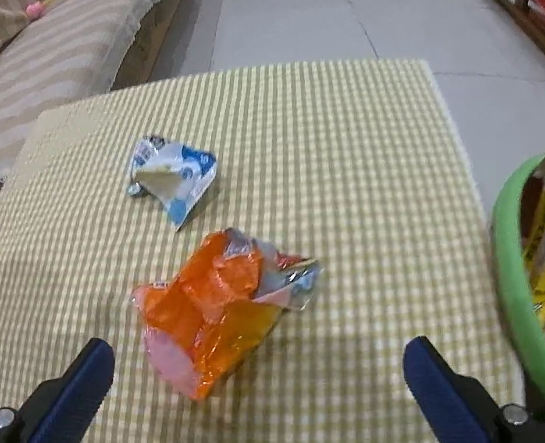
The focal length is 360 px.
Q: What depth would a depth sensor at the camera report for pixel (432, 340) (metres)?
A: 0.219
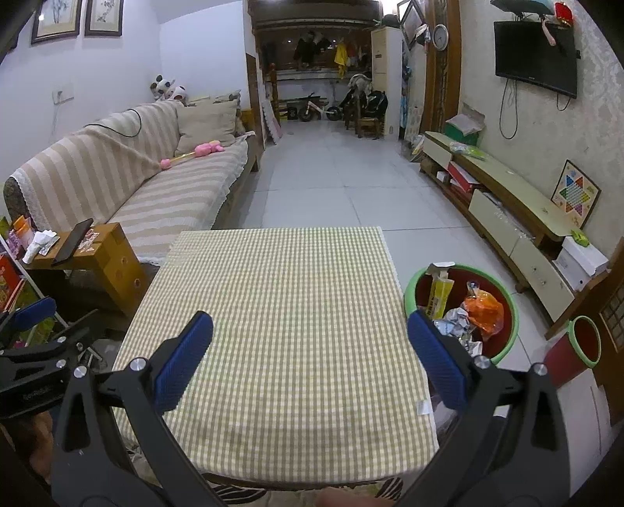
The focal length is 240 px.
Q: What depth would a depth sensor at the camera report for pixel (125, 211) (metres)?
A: 0.886
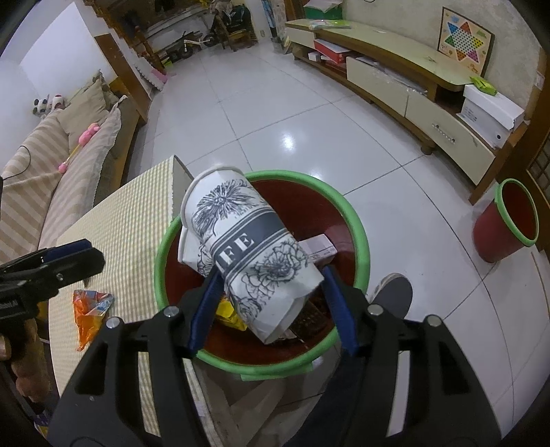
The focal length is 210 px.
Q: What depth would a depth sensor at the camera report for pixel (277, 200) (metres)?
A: 0.297
